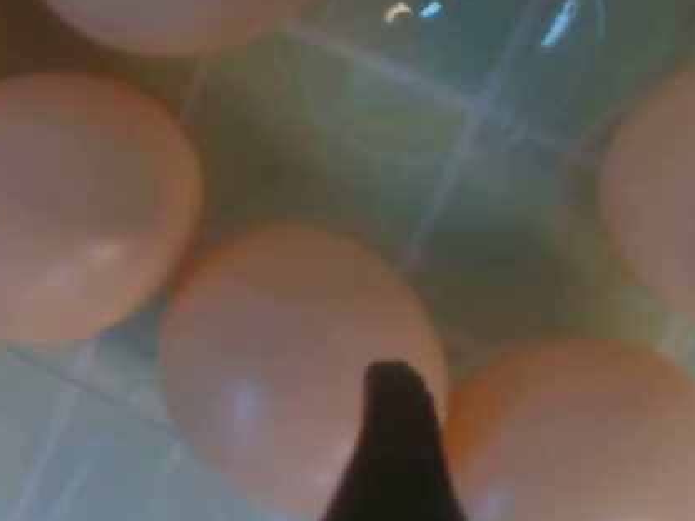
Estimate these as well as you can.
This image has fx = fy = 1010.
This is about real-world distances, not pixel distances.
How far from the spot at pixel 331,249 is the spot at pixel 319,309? Close to 12 millimetres.
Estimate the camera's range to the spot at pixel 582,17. Depth: 180 millimetres.
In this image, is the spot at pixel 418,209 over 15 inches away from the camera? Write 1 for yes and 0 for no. 0
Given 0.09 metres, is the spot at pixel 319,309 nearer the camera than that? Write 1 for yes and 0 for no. 0
